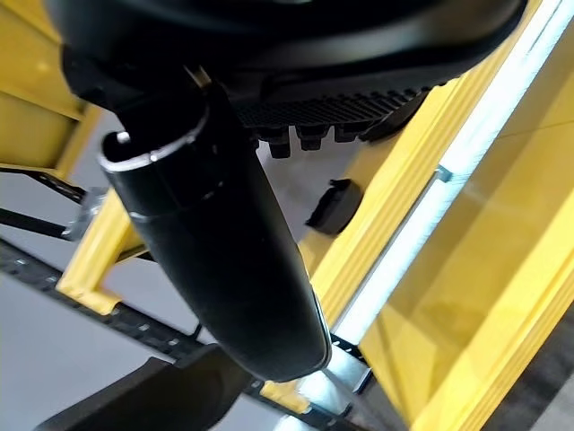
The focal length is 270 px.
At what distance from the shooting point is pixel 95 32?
41mm

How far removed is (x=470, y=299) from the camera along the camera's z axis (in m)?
0.65

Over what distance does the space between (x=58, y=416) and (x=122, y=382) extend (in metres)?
0.03

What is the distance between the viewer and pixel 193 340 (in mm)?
490

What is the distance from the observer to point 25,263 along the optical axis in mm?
444

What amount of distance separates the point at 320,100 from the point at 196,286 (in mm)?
53

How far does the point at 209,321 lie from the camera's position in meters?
0.08

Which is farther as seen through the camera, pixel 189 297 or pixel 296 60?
pixel 189 297

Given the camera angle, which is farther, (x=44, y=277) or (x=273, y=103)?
(x=44, y=277)

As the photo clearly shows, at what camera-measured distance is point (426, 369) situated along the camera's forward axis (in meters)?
0.65

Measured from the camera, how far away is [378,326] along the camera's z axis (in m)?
0.90

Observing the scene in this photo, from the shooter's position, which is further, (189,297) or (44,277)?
(44,277)

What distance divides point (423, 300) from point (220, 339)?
0.84 metres

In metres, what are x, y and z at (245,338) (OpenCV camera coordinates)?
(-0.012, 0.036, 0.082)

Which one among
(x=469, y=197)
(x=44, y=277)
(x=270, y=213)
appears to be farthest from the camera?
(x=469, y=197)

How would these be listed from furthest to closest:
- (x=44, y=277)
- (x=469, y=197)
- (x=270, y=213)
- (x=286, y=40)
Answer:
(x=469, y=197) → (x=44, y=277) → (x=270, y=213) → (x=286, y=40)

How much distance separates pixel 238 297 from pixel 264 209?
26 mm

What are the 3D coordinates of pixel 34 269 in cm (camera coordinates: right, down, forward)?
(-41.9, 8.1, 44.8)

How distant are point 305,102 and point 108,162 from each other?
0.139ft

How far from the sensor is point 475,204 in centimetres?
79.6

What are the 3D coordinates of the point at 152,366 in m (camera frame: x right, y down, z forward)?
(-0.070, 0.076, 0.141)

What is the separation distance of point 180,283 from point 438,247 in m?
0.93

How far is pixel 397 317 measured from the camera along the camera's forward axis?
840 millimetres
